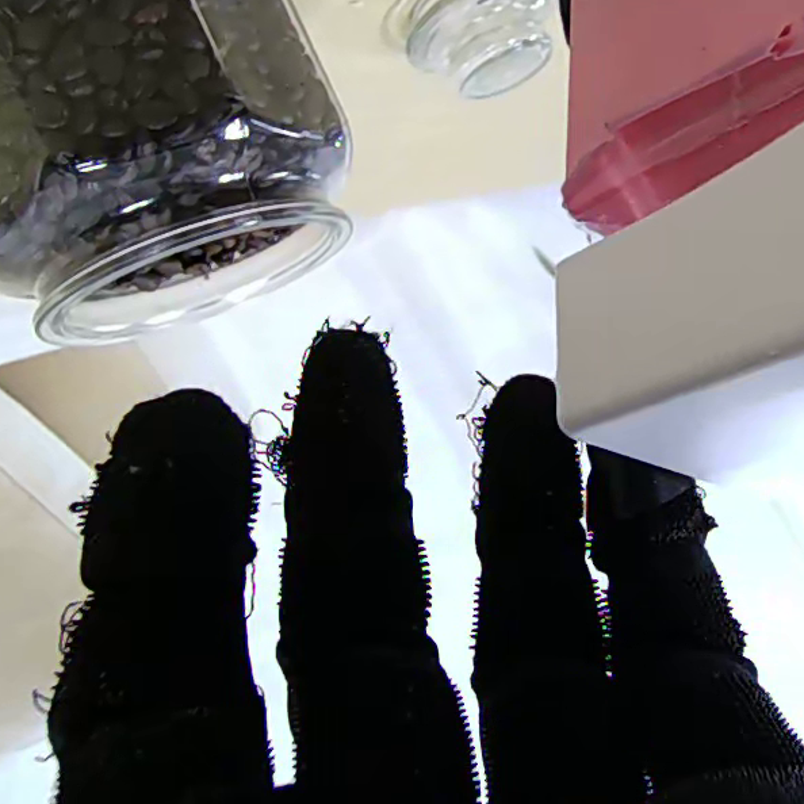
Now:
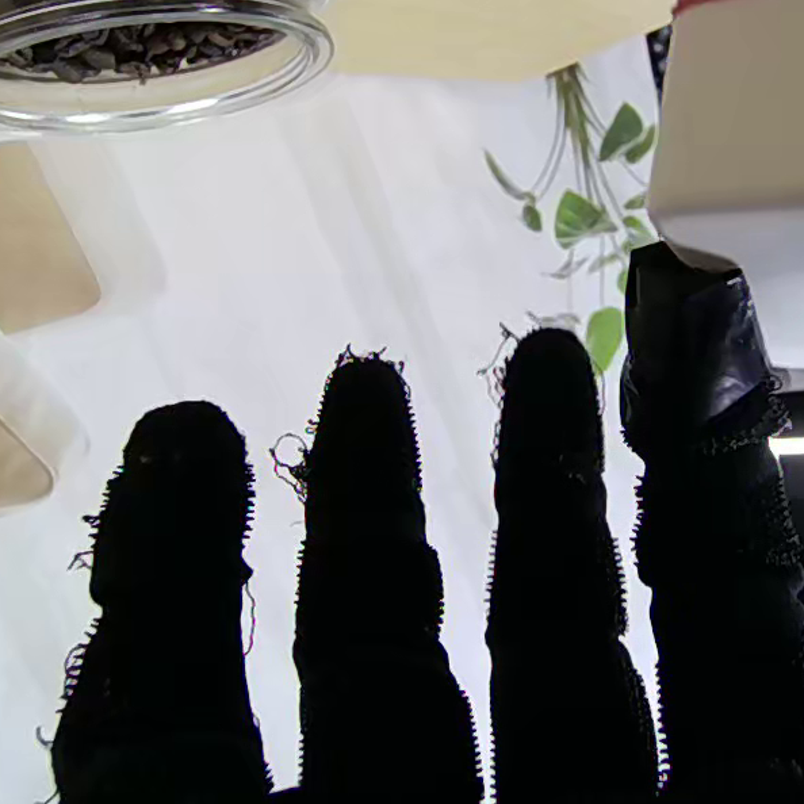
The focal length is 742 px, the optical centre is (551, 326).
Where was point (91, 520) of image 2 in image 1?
hidden
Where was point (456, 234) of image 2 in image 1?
[519, 333]
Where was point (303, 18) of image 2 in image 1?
[322, 208]
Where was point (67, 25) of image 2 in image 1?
[137, 260]
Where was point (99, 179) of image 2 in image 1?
[192, 349]
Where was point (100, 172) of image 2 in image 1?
[192, 342]
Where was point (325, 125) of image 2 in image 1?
[382, 258]
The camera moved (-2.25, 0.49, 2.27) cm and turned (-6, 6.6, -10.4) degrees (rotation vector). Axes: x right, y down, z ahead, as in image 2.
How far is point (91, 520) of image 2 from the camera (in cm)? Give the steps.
Same point in image 1: hidden, so can't triangulate
Depth by eye ≈ 43.6 cm
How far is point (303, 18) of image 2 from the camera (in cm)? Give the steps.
Same point in image 1: (322, 208)
Lens distortion: small
Without the rotation = (322, 208) rotated by (6, -6.6, 10.4) degrees = (252, 69)
Parallax in x = 252 − 303 = -51 px
Pixels from centre = 252 − 551 = -299 px
Depth = (focal length × move right − pixels from centre × move ahead) / parallax = (742 × (-2.25) − (-299) × 2.27) / (-51) = (-1669.5 − (-678.73)) / (-51) = -990.77 / (-51) = 19.4 cm
